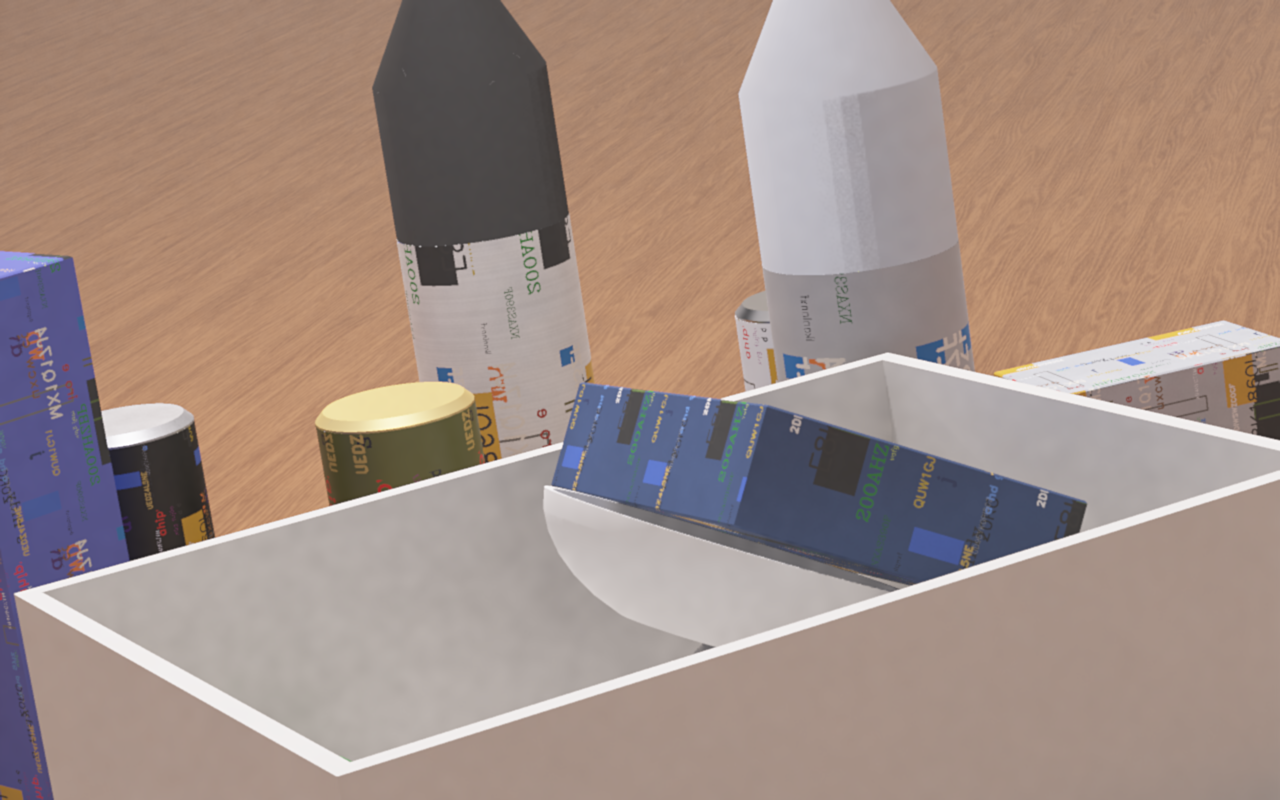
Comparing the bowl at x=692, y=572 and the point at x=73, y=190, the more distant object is the point at x=73, y=190.
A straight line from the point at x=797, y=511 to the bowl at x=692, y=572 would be 0.04m long.
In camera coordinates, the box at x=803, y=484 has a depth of 1.17m.
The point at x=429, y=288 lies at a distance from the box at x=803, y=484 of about 0.55m.
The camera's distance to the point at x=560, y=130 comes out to 3.01m.
